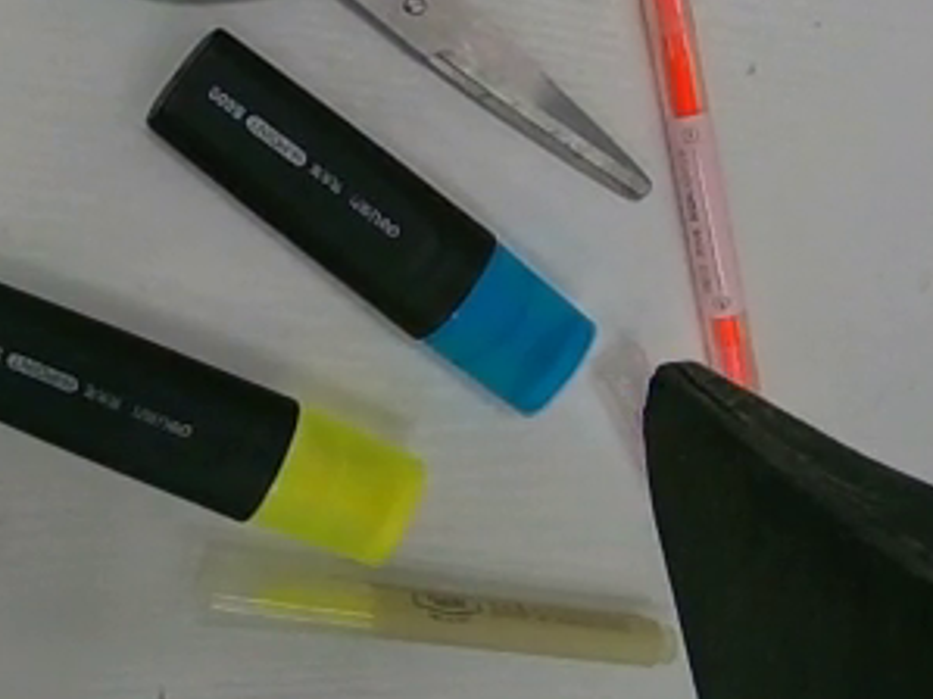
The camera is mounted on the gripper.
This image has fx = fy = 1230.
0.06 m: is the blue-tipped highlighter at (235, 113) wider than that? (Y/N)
N
